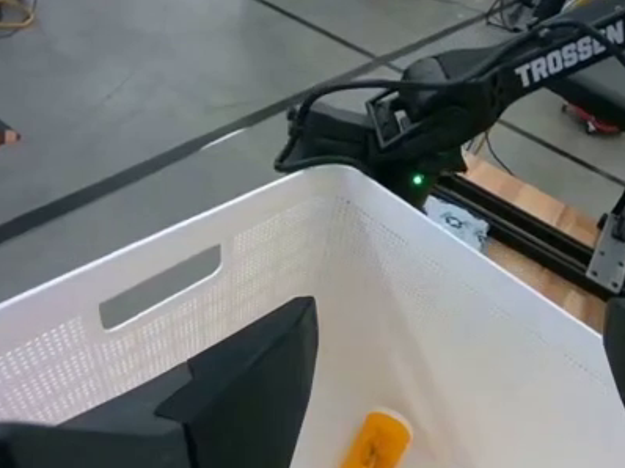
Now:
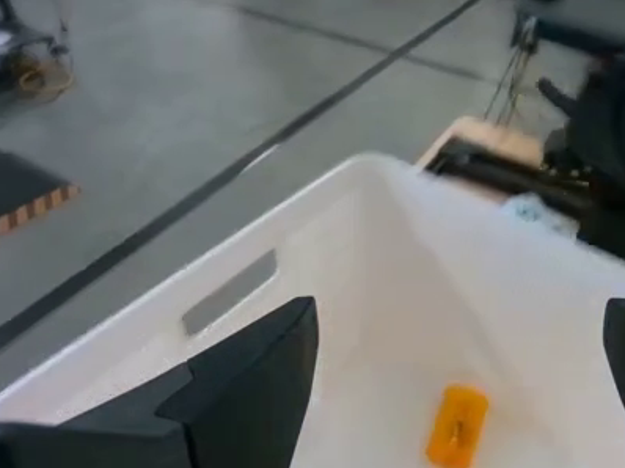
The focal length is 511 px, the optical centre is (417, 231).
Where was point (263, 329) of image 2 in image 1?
on the gripper
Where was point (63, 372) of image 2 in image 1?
out of view
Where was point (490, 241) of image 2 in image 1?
[449, 272]
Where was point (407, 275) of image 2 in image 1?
[357, 292]
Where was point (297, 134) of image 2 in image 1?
[265, 122]
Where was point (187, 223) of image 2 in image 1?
[132, 192]
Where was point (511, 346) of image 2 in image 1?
[451, 383]
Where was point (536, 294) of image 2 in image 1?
[486, 335]
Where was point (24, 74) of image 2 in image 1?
out of view
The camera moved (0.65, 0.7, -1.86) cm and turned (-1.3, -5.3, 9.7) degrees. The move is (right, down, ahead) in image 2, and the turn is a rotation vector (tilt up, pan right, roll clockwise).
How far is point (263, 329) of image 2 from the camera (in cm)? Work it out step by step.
Match in image 1: it moves with the camera, so can't triangulate
Depth ≈ 8.8 cm
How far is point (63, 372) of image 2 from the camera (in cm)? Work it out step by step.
Match in image 1: out of view, so can't triangulate
Depth ≈ 24.1 cm
